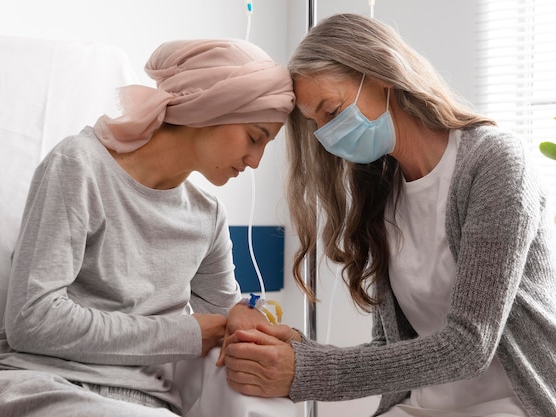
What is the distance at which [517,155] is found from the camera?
131 cm

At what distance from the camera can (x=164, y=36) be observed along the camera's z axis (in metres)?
2.44

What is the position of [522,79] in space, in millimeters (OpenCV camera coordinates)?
(861, -454, 2523)

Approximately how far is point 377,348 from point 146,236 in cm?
49

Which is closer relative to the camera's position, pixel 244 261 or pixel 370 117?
pixel 370 117

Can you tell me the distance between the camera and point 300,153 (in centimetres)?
168

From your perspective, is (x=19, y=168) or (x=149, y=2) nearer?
(x=19, y=168)

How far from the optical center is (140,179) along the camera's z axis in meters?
1.40

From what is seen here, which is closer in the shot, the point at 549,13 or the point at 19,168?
the point at 19,168

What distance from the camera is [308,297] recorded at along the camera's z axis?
177 centimetres

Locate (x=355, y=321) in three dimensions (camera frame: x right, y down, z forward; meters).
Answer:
(0.30, 0.44, 2.76)

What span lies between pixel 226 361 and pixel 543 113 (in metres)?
1.70

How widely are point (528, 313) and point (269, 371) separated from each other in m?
0.49

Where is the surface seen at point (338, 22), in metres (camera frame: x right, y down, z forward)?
(0.12, -0.38, 1.46)

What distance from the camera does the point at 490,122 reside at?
1469 mm

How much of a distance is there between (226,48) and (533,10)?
5.18ft

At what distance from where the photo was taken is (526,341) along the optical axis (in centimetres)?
133

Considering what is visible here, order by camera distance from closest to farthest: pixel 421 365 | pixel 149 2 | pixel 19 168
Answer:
pixel 421 365
pixel 19 168
pixel 149 2

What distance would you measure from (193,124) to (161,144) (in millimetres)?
78

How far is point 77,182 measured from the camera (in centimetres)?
125

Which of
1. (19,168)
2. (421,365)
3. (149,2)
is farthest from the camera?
(149,2)

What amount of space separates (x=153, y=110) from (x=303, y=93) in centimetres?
31

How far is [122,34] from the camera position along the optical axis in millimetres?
2309
